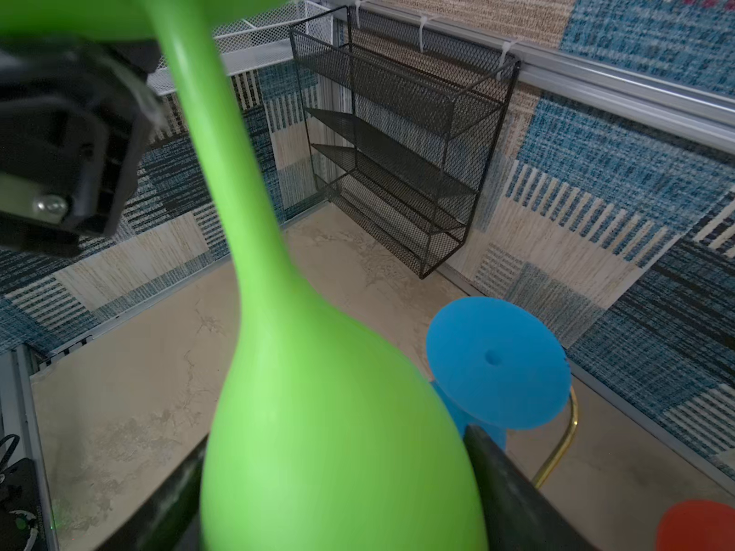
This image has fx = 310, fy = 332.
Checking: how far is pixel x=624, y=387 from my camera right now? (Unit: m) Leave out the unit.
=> 0.543
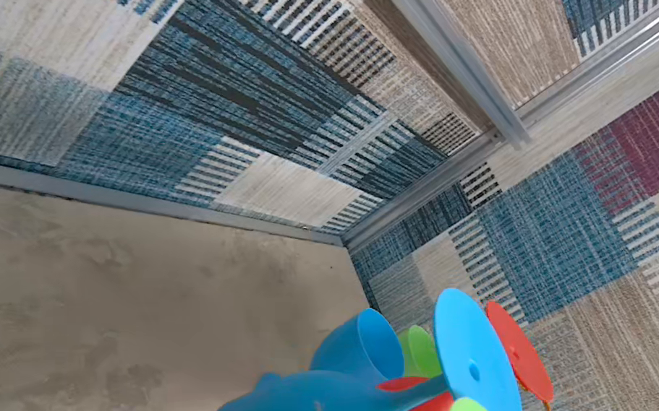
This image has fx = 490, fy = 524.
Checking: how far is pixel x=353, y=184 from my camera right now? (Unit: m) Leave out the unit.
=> 0.844
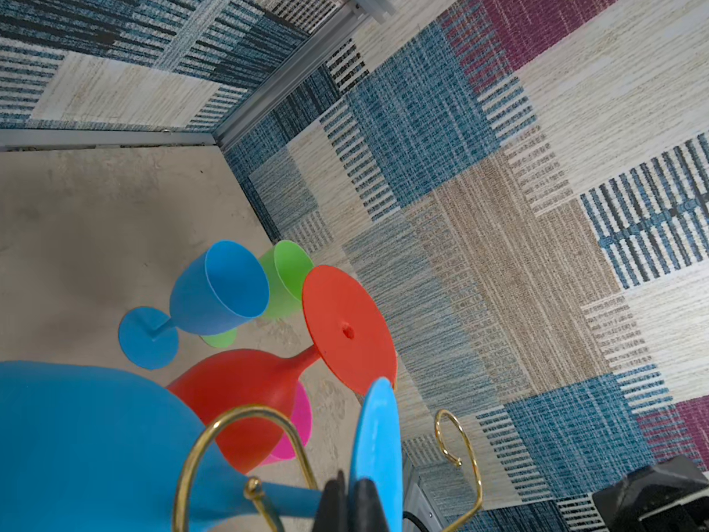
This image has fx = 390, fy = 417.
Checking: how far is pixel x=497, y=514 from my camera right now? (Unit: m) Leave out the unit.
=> 0.814
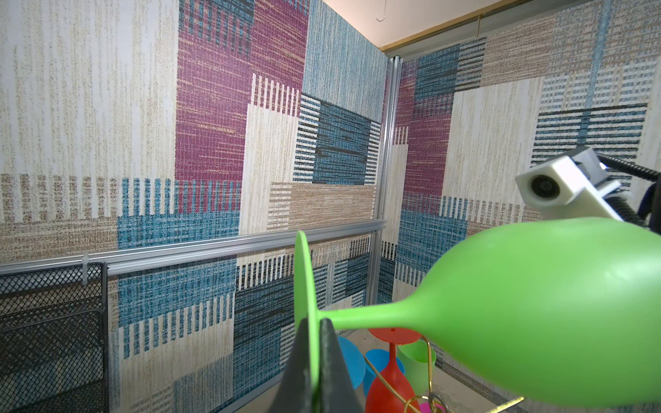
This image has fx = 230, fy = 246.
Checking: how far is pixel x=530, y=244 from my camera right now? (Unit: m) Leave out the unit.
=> 0.105
